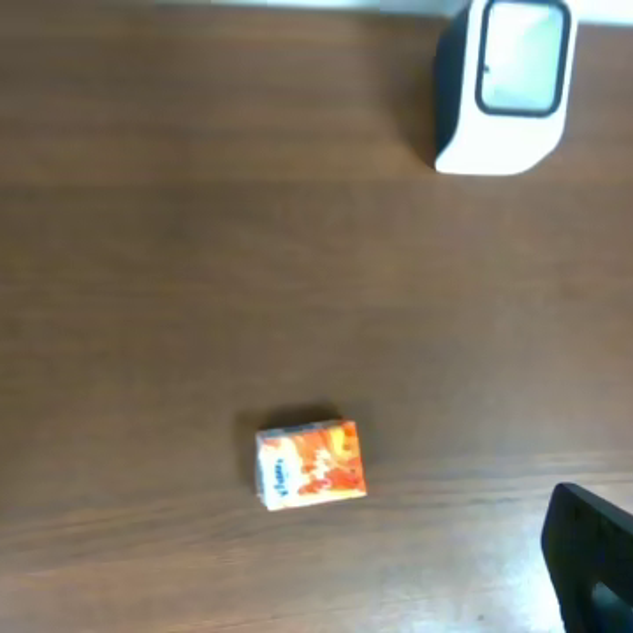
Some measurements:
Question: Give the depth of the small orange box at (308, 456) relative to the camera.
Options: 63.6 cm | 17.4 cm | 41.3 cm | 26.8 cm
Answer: 41.3 cm

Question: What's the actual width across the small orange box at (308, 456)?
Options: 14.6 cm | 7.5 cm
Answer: 7.5 cm

